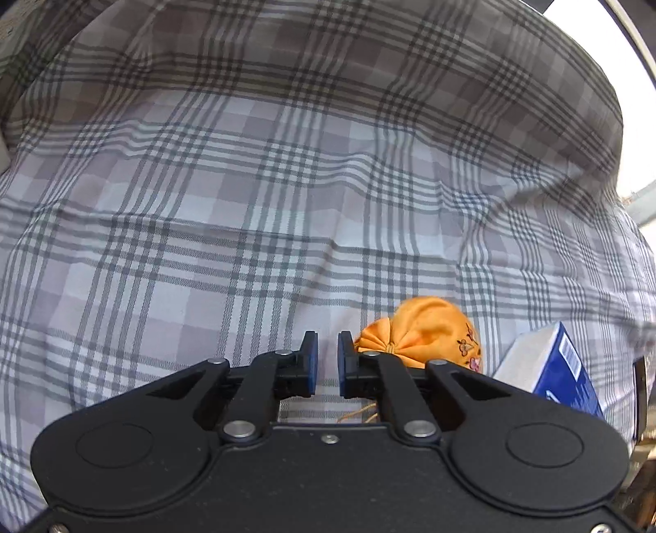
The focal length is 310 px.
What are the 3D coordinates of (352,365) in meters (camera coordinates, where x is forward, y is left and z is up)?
(0.100, -0.007, -0.033)

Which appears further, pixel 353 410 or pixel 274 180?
pixel 274 180

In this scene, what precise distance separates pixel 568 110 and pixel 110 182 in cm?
50.7

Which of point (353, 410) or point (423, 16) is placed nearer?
point (353, 410)

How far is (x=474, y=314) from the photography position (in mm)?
244

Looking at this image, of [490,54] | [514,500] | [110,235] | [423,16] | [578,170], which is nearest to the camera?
[514,500]

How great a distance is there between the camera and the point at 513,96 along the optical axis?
0.264m

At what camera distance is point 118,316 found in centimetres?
16.0

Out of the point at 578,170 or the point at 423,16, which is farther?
the point at 578,170

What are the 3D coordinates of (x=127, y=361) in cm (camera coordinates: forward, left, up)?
(15.3, 12.6, -5.8)

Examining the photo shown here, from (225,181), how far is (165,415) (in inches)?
7.57

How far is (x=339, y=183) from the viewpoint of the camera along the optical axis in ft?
0.785

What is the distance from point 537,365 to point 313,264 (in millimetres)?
187

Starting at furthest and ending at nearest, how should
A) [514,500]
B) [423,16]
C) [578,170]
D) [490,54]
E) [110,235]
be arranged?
[578,170] > [490,54] > [423,16] > [110,235] > [514,500]

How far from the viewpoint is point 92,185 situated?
0.588ft

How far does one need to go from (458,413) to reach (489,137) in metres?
0.353

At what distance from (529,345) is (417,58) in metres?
0.289

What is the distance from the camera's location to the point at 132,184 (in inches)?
7.59

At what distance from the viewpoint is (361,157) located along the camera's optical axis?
0.851 ft

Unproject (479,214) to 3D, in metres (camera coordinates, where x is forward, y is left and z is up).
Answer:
(0.282, -0.151, 0.054)

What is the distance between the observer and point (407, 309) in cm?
17.0

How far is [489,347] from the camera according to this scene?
0.236 m

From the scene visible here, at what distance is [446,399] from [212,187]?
8.25 inches
